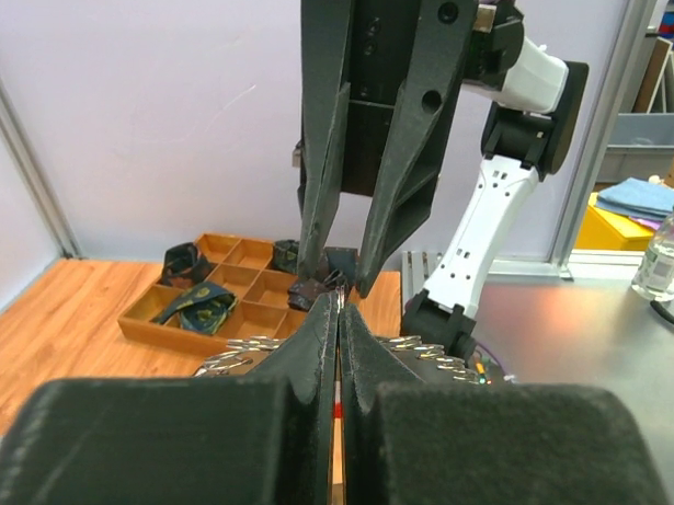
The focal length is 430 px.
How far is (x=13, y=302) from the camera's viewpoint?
0.79m

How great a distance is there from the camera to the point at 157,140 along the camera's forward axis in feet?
2.57

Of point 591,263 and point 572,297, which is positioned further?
point 591,263

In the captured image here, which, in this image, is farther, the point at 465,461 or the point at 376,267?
the point at 376,267

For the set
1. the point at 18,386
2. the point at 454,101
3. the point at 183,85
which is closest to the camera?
the point at 454,101

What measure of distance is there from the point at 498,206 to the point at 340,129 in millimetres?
373

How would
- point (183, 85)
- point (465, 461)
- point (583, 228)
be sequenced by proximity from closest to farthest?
point (465, 461) < point (183, 85) < point (583, 228)

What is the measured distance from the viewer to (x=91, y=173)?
836mm

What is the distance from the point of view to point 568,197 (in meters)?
0.75

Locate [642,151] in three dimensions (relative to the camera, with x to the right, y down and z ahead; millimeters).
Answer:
(1370, -452, 1887)

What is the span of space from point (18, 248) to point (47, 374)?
319 mm

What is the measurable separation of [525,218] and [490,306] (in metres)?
0.18

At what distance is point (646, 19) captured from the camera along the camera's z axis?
1.885ft

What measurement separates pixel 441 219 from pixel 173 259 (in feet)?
1.63

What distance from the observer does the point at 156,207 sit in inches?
34.05

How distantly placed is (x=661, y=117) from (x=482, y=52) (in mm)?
2383

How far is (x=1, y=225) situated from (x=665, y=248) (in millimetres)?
1155

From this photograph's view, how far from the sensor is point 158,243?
0.92 metres

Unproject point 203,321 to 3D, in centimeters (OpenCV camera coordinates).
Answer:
(-20.4, 10.6, 65.5)

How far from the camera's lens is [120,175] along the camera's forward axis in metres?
0.83

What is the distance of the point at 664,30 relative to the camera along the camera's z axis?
11.941 ft

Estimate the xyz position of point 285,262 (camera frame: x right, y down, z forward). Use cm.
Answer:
(-9.0, 1.7, 74.9)

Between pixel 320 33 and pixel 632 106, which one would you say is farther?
pixel 632 106
